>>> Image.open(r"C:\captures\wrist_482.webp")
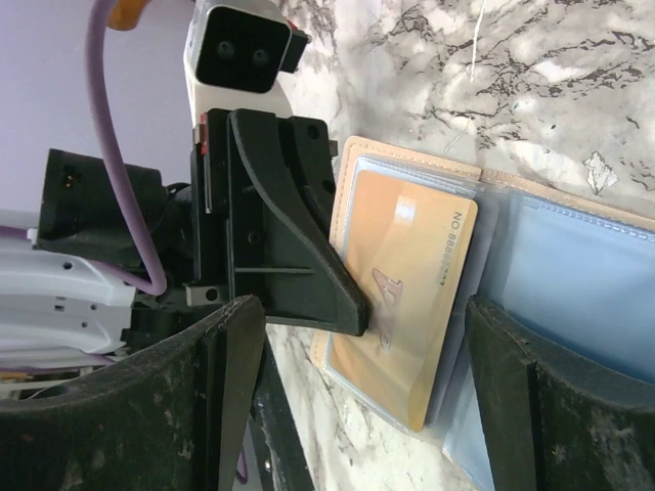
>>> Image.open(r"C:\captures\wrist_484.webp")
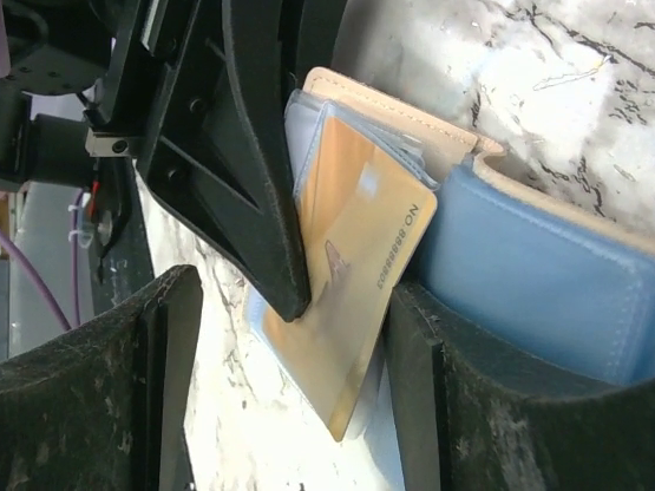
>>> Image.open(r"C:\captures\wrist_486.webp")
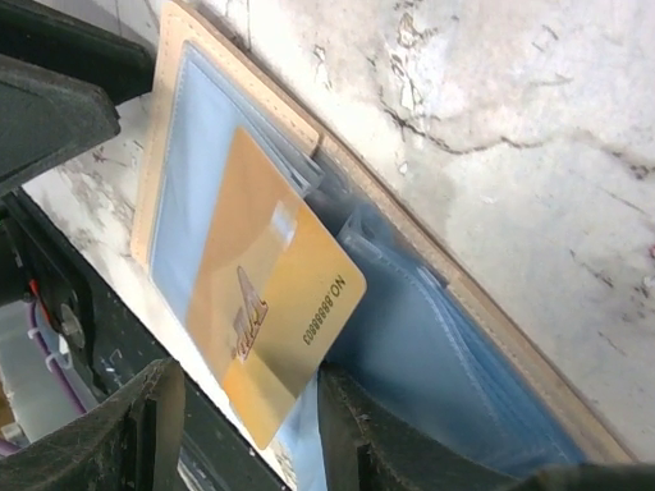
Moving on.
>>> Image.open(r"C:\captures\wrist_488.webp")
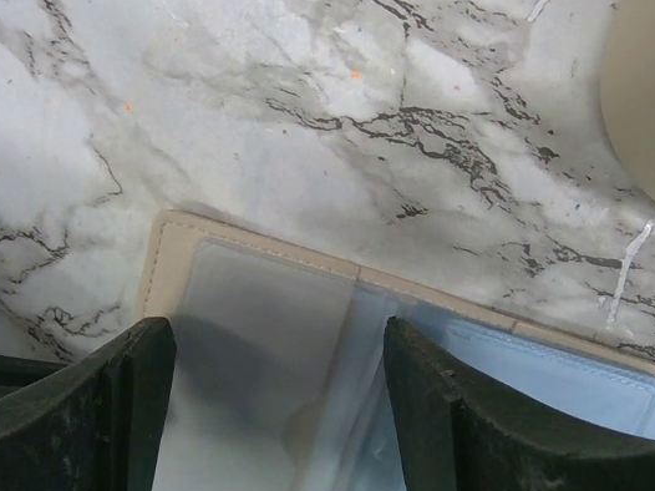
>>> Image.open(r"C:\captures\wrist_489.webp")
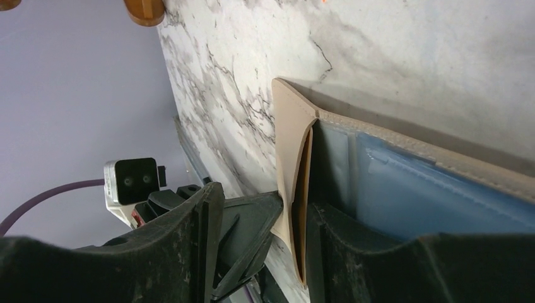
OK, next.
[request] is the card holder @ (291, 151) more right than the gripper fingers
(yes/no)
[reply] Yes.
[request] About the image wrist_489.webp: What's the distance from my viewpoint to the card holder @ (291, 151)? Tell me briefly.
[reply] The depth is 5.7 inches.
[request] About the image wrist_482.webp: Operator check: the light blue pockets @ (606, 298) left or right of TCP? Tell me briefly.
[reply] It's right for the light blue pockets @ (606, 298).
